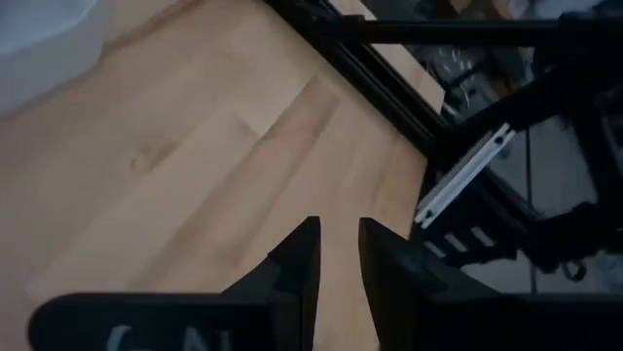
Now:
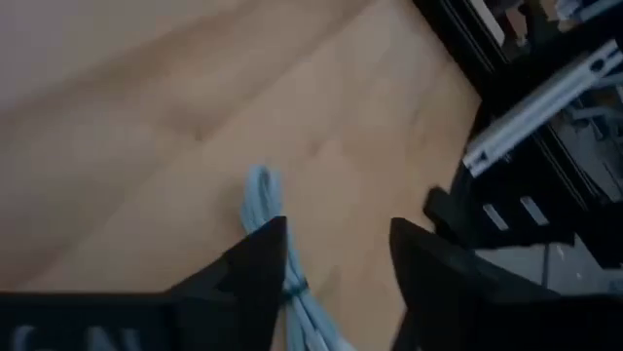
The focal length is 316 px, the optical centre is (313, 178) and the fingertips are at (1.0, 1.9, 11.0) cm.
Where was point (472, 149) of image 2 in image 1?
[421, 208]
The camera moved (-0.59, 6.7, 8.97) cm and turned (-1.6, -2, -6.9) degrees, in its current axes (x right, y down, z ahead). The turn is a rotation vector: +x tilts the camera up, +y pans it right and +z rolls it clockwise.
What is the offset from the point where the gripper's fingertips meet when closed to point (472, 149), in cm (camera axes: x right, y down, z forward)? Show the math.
Same point in image 1: (421, 208)
Lens distortion: small
Without the rotation = (421, 208) rotated by (1.6, 2, 6.9) degrees = (429, 213)
Disparity in y = 213 - 149 = 64 px
Pixels from centre = 213 - 178 = 35 px
Depth = (focal length * move down - pixels from centre * move ahead) / disparity = (316 * 6.7 - 35 * 8.97) / 64 = (2117.2 - 313.95) / 64 = 1803.25 / 64 = 28.2 cm
Right of the camera = (x - centre x) * depth / focal length = (472 - 313) * 28.2 / 316 = 14.2 cm
Down from the camera = (y - centre y) * depth / focal length = (149 - 178) * 28.2 / 316 = -2.6 cm
Offset = (right, down, depth) - fingertips = (14.2, -2.6, 28.2) - (1.0, 1.9, 11.0) = (13.2, -4.5, 17.2) cm
Between the fingers? no
